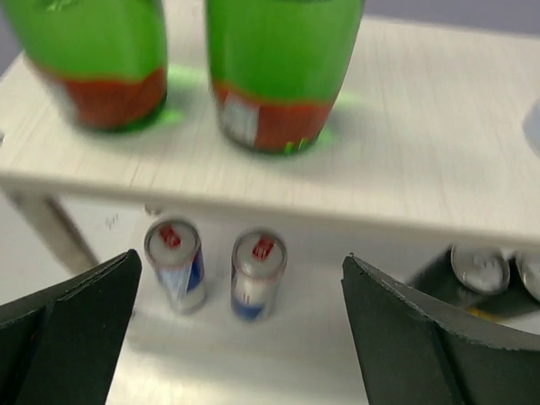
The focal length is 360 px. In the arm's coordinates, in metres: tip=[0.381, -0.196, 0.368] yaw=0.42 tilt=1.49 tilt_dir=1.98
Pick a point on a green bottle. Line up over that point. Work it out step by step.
Green bottle: pixel (280, 54)
Where the gripper would land: (220, 396)
Offset right in the picture ≈ 0.010 m
Offset up in the picture ≈ 0.064 m
Picture right, in the arm's axes = (cos(yaw), sin(yaw)) = (cos(0.42), sin(0.42)) = (0.913, 0.408)
Picture up, in the arm's axes = (-sin(yaw), cos(yaw)) = (-0.408, 0.913)
Move = offset right * picture right + offset up * picture up = 0.010 * (0.913, 0.408) + 0.064 * (-0.408, 0.913) = (-0.017, 0.063) m
Goal = tip + move = (0.381, -0.196) + (-0.017, 0.063) = (0.364, -0.133) m
Length of the move = sqrt((-0.017)^2 + 0.063^2) = 0.065 m
Lined up before moving (within 0.02 m)? 0.065 >= 0.02, so no
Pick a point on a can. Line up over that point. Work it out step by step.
Can: pixel (260, 254)
Where the gripper would land: (220, 396)
Offset right in the picture ≈ 0.026 m
Offset up in the picture ≈ 0.091 m
Picture right, in the arm's axes = (cos(yaw), sin(yaw)) = (cos(0.42), sin(0.42)) = (0.913, 0.408)
Picture up, in the arm's axes = (-sin(yaw), cos(yaw)) = (-0.408, 0.913)
Move = offset right * picture right + offset up * picture up = 0.026 * (0.913, 0.408) + 0.091 * (-0.408, 0.913) = (-0.013, 0.094) m
Goal = tip + move = (0.381, -0.196) + (-0.013, 0.094) = (0.368, -0.102) m
Length of the move = sqrt((-0.013)^2 + 0.094^2) = 0.095 m
Lined up before moving (within 0.02 m)? 0.095 >= 0.02, so no
